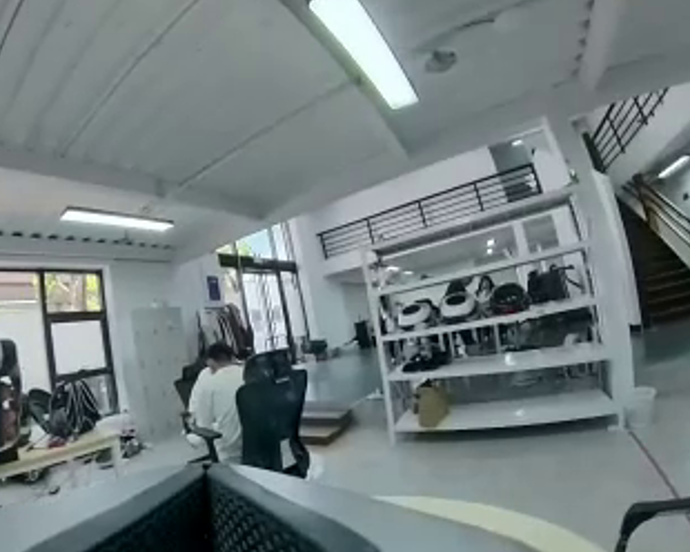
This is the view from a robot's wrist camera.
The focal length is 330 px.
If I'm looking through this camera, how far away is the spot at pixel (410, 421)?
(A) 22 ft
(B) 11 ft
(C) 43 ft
(B)
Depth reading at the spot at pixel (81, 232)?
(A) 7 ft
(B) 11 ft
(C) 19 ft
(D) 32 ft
(B)
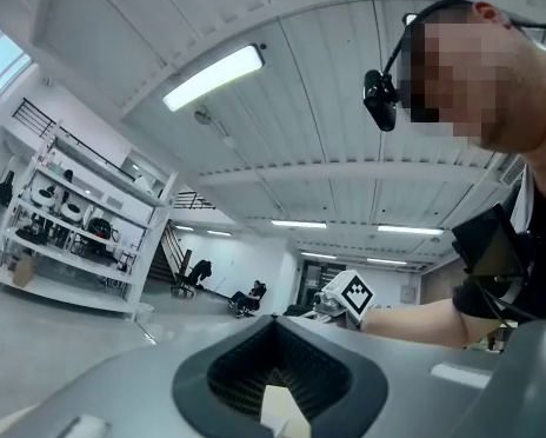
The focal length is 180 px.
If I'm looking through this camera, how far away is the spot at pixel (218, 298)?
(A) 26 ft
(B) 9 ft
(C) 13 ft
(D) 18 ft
(D)
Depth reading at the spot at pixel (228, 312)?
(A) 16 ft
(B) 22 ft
(A)
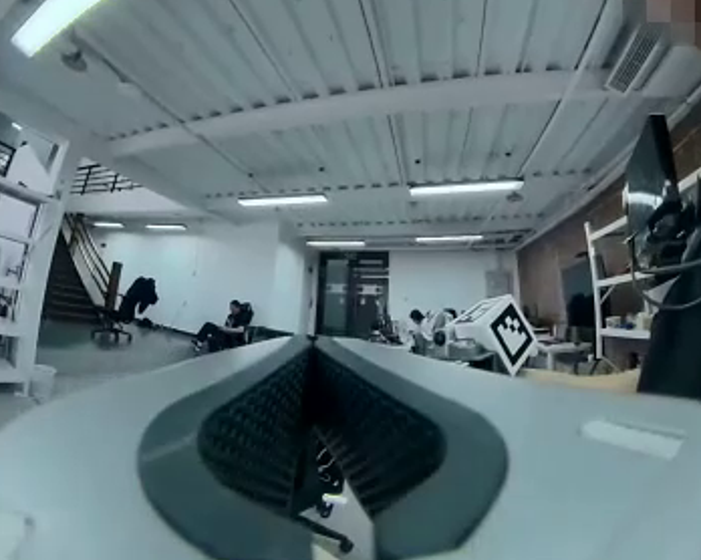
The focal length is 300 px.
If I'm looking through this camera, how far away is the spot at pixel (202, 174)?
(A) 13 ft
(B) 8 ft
(A)
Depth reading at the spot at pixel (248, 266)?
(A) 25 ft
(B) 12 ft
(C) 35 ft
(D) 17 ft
(D)
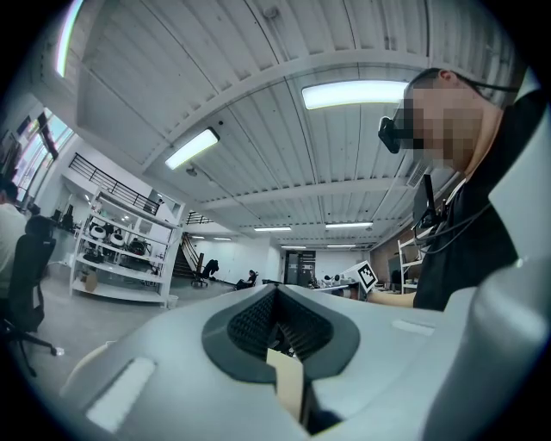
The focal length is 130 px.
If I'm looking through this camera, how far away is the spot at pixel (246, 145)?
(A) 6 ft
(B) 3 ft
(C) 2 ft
(A)
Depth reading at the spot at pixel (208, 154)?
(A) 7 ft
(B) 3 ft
(A)
